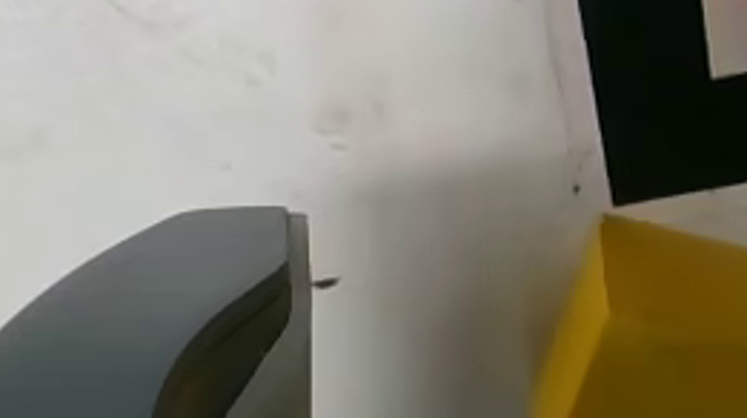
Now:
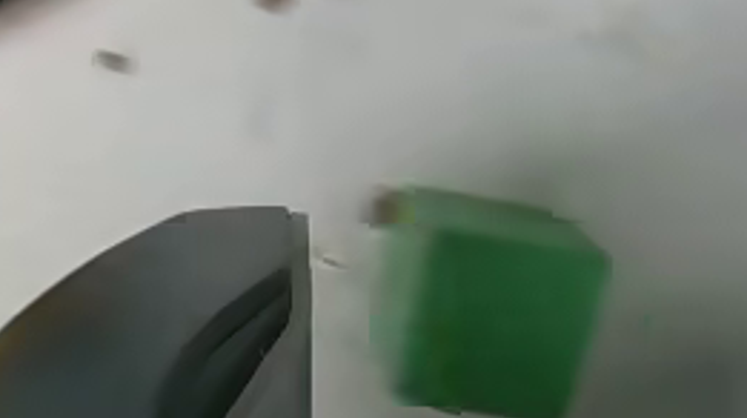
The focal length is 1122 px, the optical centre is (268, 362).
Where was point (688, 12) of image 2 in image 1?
out of view
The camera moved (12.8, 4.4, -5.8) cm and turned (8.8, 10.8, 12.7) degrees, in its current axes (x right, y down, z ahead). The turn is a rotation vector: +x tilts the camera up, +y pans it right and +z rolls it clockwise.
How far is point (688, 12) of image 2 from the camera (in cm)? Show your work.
Same point in image 1: out of view, so can't triangulate
Depth ~ 26.1 cm
